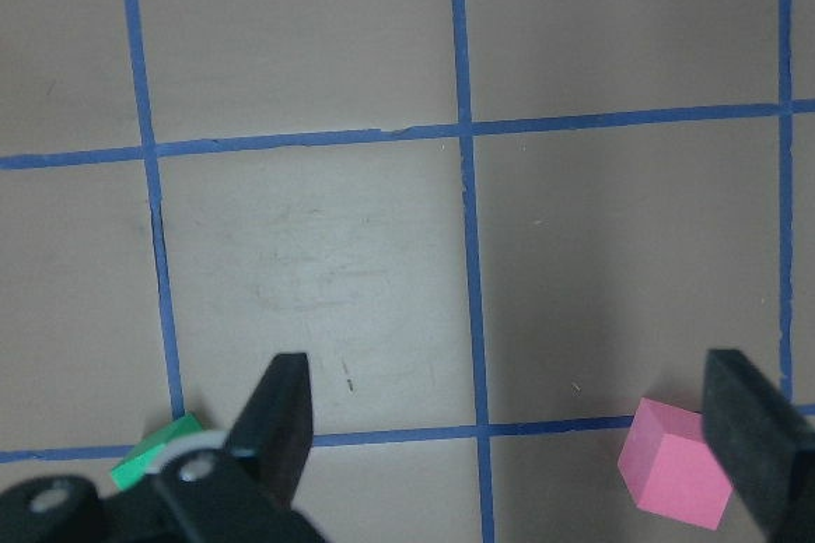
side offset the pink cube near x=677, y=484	right: 0.134 metres
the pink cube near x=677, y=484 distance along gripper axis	0.261 metres
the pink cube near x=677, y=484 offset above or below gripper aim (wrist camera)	down: 0.213 metres
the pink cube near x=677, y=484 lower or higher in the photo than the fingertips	lower
